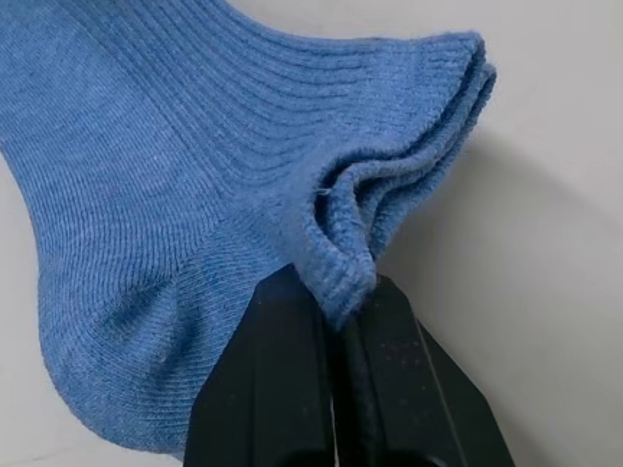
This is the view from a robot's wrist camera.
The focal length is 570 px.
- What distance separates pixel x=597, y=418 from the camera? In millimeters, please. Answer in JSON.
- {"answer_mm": 105}
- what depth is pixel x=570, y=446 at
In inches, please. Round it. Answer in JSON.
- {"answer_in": 4}
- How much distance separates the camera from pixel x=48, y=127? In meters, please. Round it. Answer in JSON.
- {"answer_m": 0.15}
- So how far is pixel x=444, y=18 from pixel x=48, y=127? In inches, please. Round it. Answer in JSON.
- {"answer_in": 4}
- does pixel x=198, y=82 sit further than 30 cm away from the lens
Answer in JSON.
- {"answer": false}
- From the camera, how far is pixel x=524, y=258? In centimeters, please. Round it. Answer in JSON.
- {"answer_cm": 12}
